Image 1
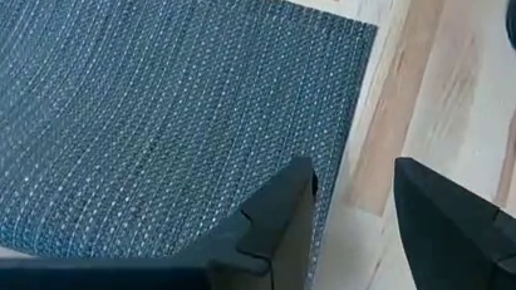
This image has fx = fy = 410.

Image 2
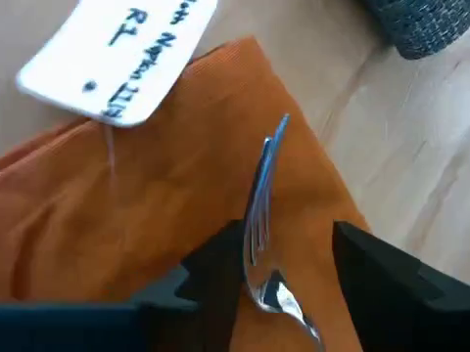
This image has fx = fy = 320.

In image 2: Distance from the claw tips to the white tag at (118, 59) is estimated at 8 cm.
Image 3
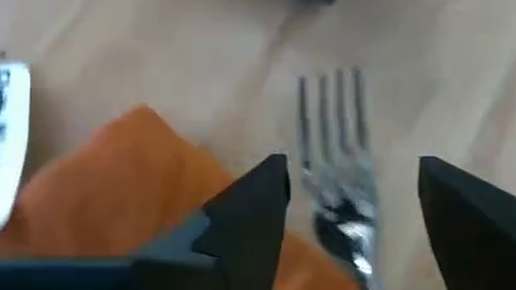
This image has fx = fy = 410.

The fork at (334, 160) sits 4 cm from the gripper's fingertips.
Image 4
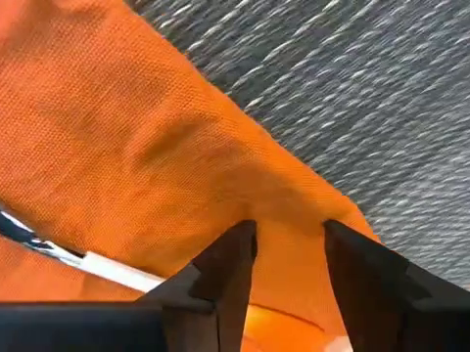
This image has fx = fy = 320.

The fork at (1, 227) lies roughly 9 cm from the fingertips.
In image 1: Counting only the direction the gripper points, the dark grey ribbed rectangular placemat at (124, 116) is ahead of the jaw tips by 19 cm.
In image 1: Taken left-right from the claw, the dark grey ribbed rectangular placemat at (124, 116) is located 15 cm to the left.
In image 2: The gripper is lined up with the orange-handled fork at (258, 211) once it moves 1 cm to the left and 1 cm up.
